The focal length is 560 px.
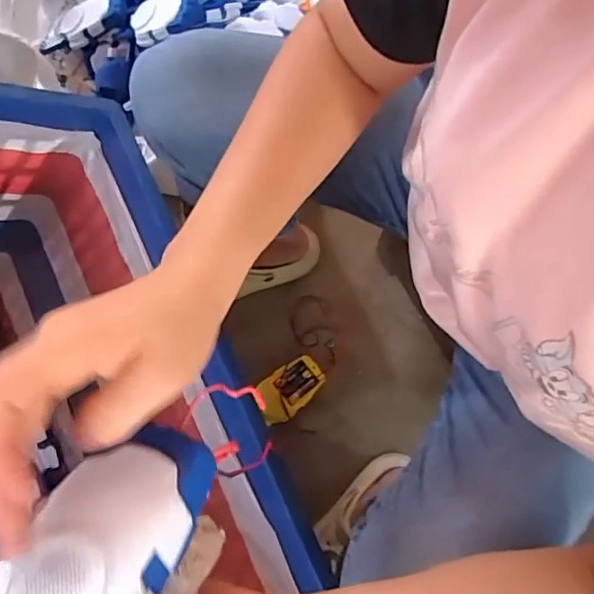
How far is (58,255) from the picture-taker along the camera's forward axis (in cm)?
68.9

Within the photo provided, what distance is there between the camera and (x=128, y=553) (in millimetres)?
222

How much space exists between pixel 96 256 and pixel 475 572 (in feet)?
1.655

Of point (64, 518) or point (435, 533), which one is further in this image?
point (435, 533)

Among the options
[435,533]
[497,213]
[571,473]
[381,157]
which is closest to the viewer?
[497,213]

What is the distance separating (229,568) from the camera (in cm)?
55.8

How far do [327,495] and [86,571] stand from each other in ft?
1.913

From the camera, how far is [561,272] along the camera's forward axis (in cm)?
23.5

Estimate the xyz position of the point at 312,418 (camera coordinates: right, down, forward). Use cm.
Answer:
(2.2, 17.1, 78.8)

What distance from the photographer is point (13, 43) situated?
0.801 meters

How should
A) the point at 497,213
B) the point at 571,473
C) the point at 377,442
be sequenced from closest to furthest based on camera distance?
the point at 497,213 < the point at 571,473 < the point at 377,442

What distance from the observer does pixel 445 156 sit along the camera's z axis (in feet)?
0.820

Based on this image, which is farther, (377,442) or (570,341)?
(377,442)

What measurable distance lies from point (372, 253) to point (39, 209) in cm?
46.7

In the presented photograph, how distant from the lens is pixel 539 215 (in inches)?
9.25

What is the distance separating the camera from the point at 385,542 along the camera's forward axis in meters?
0.378

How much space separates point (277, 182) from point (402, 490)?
24.1 cm

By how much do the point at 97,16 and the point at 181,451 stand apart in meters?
0.768

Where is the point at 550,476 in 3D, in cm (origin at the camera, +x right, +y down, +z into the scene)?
(18.6, 13.2, 41.0)

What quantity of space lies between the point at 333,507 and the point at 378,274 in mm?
341

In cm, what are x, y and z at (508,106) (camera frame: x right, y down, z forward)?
(8.3, -7.5, 21.9)

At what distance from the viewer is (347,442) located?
78.4cm
